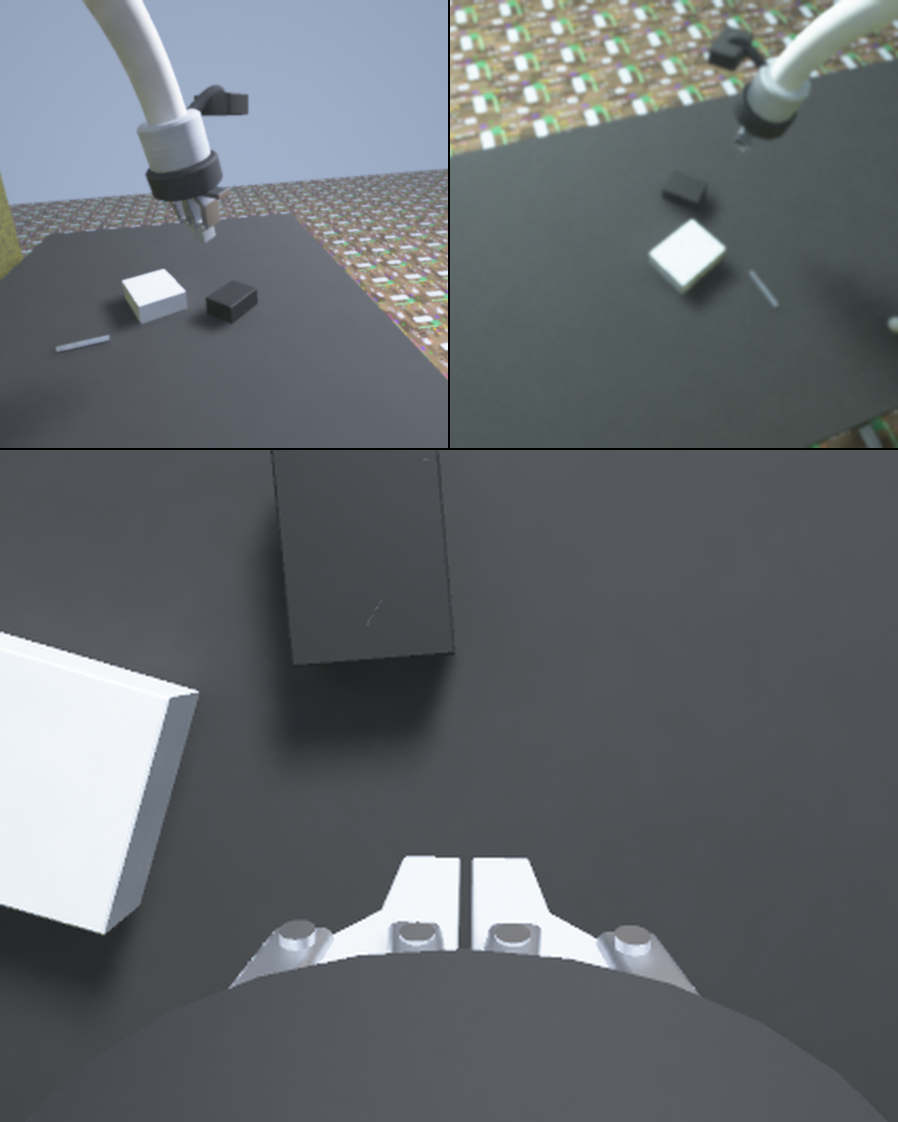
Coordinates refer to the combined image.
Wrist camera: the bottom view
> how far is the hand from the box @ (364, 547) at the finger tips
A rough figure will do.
14 centimeters
